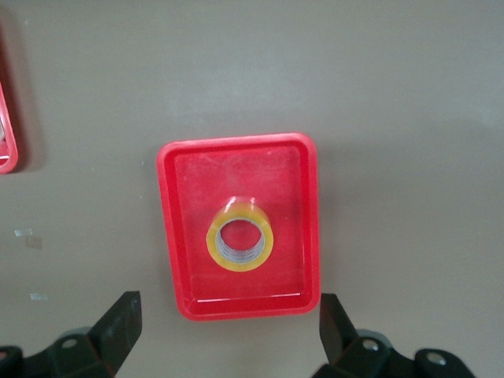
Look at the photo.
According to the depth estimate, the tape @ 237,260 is 53.1 cm from the camera.
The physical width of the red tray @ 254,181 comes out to 26.1 cm.
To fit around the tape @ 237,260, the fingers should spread 11.2 cm.
